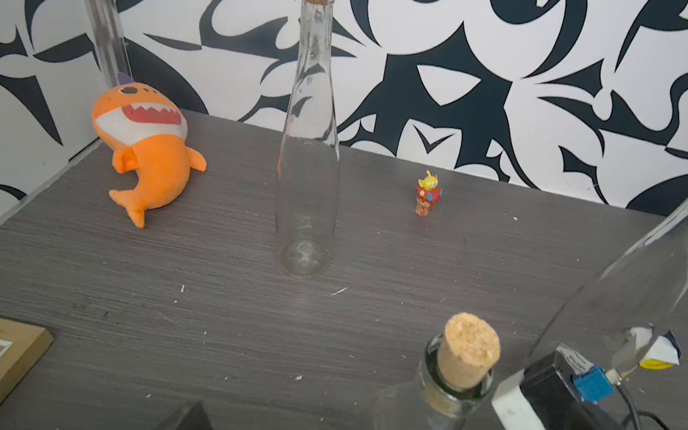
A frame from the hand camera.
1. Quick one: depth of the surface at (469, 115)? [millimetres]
about 678 mm
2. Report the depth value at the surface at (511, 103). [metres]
about 0.653 m
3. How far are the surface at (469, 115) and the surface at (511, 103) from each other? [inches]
about 3.0 in
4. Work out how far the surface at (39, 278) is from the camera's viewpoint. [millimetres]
about 451 mm
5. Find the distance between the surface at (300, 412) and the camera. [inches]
about 14.9 in
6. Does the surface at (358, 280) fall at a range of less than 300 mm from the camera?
no
